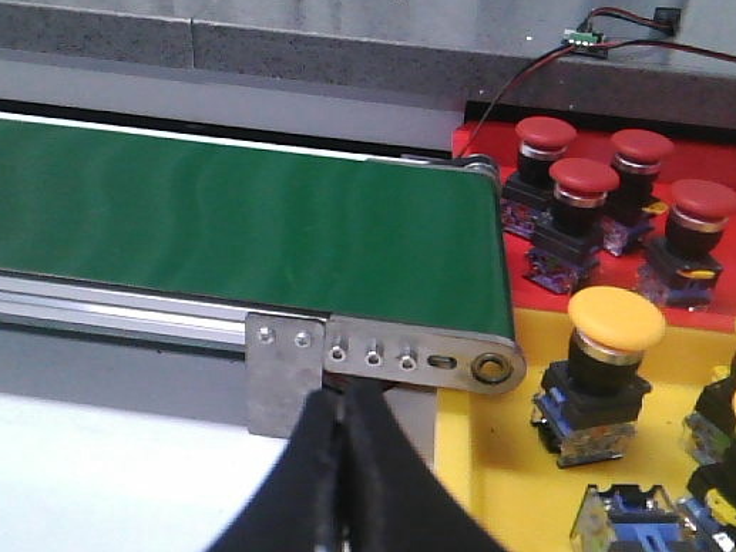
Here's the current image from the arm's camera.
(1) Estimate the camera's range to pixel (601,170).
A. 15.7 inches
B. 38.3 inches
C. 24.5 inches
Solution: A
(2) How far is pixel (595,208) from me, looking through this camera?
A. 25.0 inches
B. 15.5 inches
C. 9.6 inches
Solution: B
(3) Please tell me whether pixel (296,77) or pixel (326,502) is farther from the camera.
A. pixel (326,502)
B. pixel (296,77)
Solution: B
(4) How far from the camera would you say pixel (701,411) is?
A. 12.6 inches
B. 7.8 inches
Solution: A
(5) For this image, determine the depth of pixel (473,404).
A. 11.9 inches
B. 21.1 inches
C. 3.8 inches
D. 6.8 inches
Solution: A
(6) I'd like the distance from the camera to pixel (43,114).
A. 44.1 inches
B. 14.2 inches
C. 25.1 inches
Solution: C
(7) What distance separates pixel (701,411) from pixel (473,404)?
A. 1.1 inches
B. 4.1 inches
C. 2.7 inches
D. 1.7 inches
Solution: B
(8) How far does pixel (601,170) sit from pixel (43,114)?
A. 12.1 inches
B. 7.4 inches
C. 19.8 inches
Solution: C
